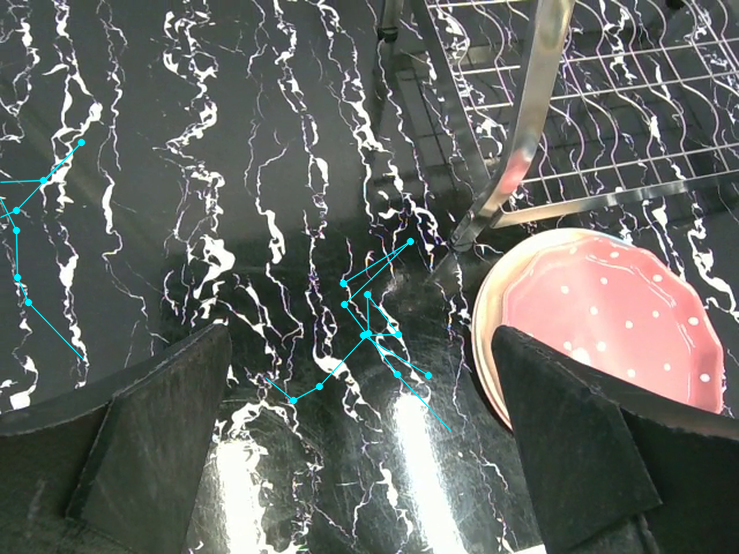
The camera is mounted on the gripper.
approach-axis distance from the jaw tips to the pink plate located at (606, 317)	14.7 cm
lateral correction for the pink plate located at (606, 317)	right: 20.6 cm
